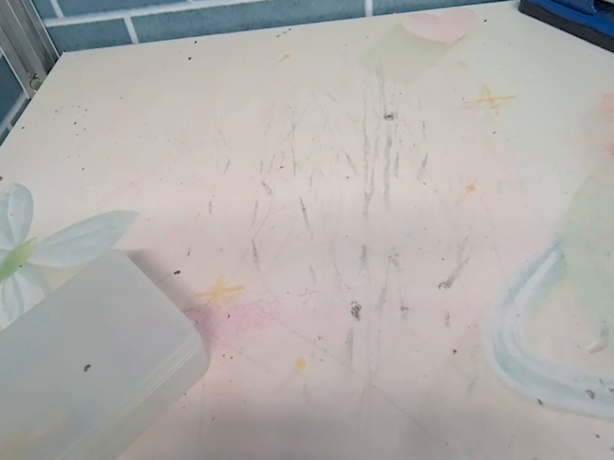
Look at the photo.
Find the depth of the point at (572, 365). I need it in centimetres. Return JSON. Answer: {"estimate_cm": 18.5}
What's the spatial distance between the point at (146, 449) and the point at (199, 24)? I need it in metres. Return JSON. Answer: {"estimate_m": 0.371}
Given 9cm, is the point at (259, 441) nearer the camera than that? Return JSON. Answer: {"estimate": false}
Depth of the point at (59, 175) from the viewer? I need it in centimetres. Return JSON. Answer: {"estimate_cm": 29.9}
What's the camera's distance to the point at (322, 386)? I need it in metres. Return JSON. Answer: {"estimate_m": 0.188}
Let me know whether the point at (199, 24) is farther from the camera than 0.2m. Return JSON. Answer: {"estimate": true}
